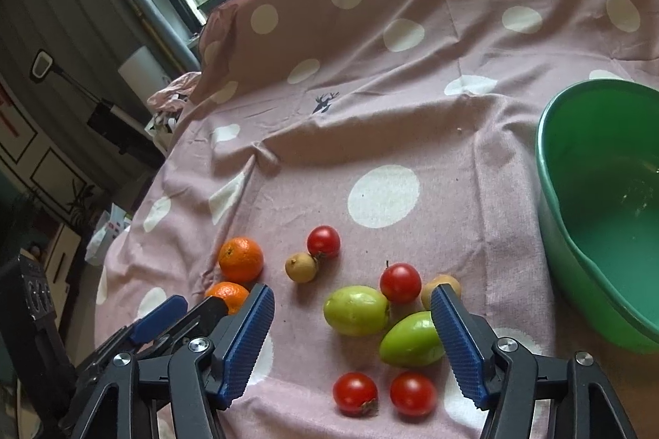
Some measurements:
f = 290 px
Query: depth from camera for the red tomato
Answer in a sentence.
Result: From where the picture was taken, the red tomato is about 18.5 centimetres away.
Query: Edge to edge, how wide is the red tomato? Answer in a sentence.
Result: In reality, the red tomato is 2.7 centimetres wide.
